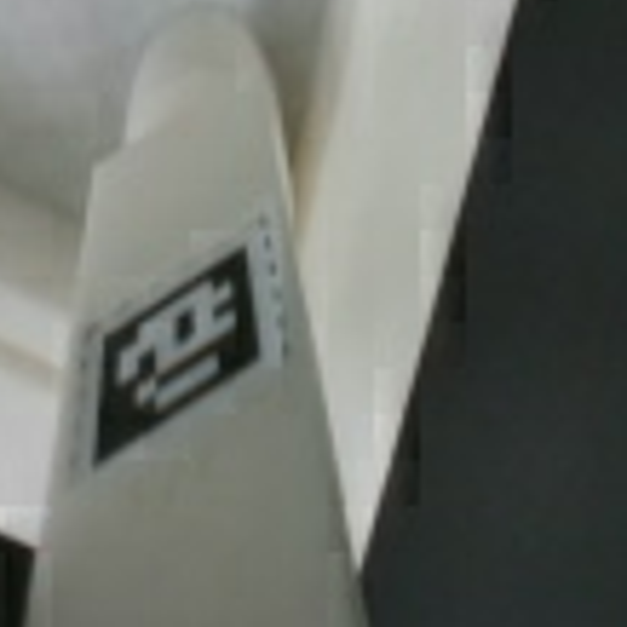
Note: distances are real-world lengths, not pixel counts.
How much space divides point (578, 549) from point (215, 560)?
0.17m

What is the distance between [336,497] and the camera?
8.9 cm

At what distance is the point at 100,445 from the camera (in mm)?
106

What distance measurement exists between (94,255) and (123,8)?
0.06m

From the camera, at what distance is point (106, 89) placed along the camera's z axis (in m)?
0.19

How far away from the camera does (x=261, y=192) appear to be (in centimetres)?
13.0

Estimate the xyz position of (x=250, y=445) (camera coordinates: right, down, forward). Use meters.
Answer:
(-0.007, 0.008, 0.096)

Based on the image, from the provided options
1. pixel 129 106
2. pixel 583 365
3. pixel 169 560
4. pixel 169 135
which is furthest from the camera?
pixel 583 365

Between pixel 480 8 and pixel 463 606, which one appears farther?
pixel 463 606

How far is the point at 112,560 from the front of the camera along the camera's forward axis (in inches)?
3.66

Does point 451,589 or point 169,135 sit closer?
point 169,135

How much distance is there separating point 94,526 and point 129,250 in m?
0.04

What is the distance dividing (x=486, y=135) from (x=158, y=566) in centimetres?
13.2

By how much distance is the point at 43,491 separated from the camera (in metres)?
0.18

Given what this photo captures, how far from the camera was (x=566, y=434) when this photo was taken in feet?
0.74

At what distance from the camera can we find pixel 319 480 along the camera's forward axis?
8.9cm

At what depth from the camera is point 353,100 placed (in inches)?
6.65

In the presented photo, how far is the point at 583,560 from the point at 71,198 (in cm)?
13.6

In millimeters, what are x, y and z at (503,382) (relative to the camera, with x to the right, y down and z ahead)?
(45, 9, 221)

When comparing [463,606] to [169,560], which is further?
[463,606]

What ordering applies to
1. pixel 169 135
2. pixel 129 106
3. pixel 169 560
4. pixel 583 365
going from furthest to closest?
pixel 583 365
pixel 129 106
pixel 169 135
pixel 169 560

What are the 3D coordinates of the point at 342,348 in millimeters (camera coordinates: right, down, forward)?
(6, 4, 181)

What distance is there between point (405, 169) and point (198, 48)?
43 mm
